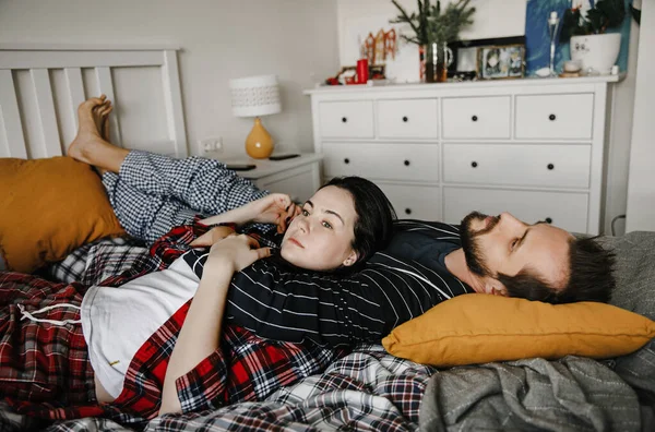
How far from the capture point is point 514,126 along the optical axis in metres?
2.80

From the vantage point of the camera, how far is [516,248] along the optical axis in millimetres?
1187

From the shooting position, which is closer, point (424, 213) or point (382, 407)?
point (382, 407)

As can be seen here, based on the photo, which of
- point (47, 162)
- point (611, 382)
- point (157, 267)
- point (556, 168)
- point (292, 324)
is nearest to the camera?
point (611, 382)

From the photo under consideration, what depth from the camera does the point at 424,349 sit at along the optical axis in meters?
1.05

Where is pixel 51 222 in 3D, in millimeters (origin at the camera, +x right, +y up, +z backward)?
(-884, -19, -1748)

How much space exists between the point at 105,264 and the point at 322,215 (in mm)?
759

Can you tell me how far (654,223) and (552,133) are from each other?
634 mm

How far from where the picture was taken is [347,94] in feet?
10.6

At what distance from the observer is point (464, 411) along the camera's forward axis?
2.89 ft

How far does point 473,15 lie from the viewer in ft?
10.6

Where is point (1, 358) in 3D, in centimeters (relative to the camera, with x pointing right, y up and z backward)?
(-68, -30, -113)

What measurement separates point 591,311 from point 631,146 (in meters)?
1.89

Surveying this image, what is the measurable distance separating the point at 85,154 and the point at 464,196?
76.5 inches

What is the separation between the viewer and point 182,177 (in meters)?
1.91

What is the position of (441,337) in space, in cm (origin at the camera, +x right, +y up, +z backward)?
(22, -23, -104)

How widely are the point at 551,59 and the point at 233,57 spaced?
5.65 feet

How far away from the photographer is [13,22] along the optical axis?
1.95 metres

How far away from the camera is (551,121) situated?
271cm

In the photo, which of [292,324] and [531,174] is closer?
[292,324]

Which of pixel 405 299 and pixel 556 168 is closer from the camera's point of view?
pixel 405 299

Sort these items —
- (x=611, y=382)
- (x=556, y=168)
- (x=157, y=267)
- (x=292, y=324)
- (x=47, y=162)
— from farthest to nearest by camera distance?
(x=556, y=168)
(x=47, y=162)
(x=157, y=267)
(x=292, y=324)
(x=611, y=382)

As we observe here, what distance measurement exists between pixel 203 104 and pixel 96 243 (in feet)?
3.80
